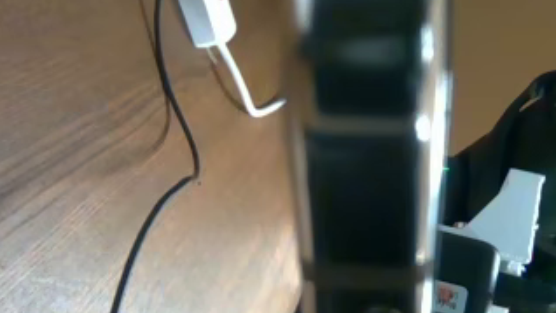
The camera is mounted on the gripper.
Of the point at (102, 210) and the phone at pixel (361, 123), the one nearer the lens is the phone at pixel (361, 123).
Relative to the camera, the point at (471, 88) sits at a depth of eighty-eight centimetres.
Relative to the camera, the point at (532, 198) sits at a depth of sixteen centimetres.
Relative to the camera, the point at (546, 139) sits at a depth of twenty-one centimetres.
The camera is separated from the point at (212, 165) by fifty-six centimetres.
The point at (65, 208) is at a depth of thirty-eight centimetres.
